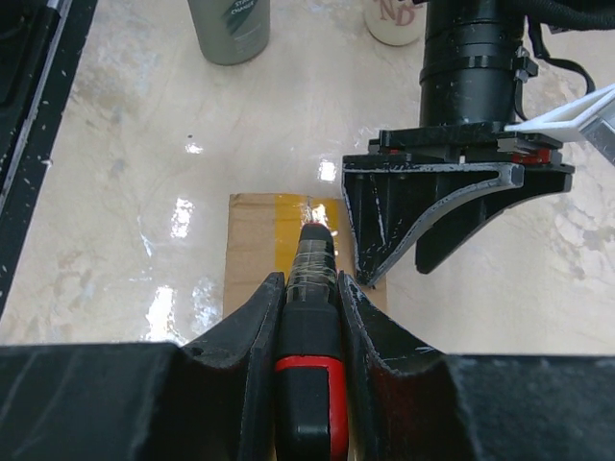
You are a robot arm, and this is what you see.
Looking through the camera, the surface at <525, 400> is about 0.032 m away.
From the viewpoint of this photo, the surface at <505, 182> is 0.172 m away.
In the real scene, the surface at <525, 400> and the surface at <505, 182> are separated by 0.162 m, point to point.
The depth at the surface at <174, 177> is 0.405 m.
